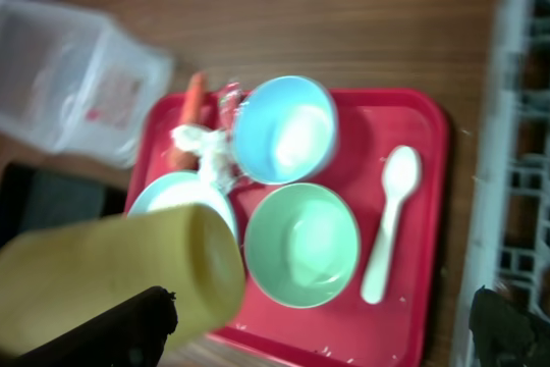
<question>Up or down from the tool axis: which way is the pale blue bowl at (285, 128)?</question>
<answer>down</answer>
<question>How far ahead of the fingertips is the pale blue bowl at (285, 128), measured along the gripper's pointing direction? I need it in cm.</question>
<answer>31.1 cm</answer>
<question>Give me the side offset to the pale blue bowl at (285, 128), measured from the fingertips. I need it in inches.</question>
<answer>left by 1.7 in</answer>
